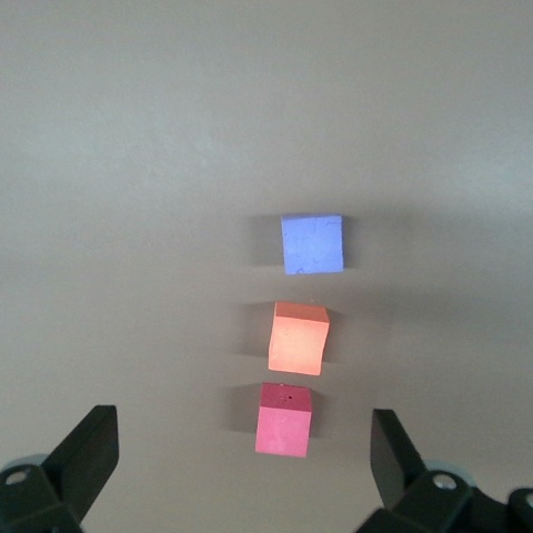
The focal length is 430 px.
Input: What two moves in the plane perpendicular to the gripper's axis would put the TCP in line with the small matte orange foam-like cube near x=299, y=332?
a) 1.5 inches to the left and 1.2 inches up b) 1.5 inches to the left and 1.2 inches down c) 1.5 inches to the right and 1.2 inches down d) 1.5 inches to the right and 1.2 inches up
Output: c
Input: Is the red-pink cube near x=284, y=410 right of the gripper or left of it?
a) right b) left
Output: a
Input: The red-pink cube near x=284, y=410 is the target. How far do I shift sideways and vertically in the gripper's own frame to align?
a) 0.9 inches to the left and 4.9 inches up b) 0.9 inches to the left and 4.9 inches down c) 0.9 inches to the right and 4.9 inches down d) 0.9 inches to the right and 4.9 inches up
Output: c
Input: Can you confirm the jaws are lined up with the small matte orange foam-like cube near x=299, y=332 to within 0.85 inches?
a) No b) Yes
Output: a
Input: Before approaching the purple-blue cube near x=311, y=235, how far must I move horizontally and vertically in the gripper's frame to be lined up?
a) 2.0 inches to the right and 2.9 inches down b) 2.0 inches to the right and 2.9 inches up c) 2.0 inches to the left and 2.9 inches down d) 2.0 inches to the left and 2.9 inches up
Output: b
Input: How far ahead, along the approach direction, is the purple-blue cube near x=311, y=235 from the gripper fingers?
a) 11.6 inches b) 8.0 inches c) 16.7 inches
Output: a
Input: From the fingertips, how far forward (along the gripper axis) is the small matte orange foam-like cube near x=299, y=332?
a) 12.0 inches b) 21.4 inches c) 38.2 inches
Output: a
